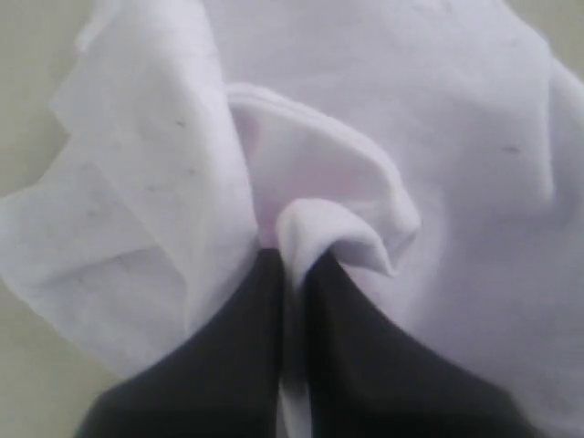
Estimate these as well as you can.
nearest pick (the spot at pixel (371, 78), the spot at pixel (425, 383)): The spot at pixel (425, 383)
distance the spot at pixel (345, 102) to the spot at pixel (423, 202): 1.9 inches
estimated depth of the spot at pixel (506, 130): 6.3 inches
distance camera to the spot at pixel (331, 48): 6.5 inches
